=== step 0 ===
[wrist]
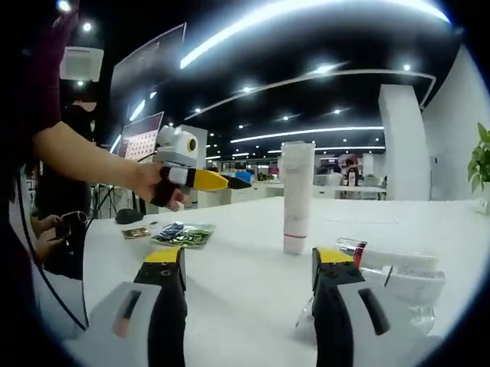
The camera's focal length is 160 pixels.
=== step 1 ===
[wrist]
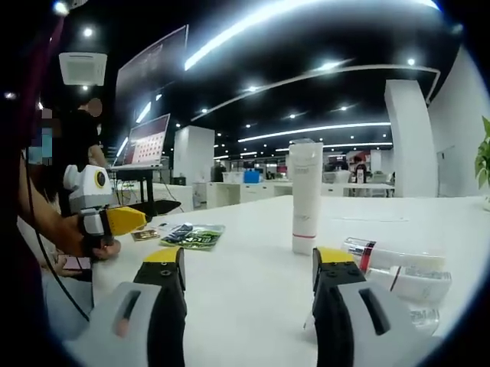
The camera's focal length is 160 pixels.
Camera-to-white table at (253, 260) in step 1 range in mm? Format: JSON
{"result_mm": 236}
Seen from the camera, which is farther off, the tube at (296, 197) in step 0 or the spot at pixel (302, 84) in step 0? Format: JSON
{"result": "spot at pixel (302, 84) in step 0"}
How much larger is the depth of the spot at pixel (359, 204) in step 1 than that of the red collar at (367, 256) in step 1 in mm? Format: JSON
{"result_mm": 500}
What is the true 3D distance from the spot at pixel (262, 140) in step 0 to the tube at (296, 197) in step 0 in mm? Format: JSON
{"result_mm": 4983}
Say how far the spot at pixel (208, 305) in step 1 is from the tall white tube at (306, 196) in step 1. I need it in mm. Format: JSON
{"result_mm": 207}
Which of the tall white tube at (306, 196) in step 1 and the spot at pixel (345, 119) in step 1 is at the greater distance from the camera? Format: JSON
{"result": "spot at pixel (345, 119) in step 1"}
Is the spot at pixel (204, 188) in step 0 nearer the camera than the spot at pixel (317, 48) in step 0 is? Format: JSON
{"result": true}
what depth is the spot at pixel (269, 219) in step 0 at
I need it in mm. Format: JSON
{"result_mm": 504}
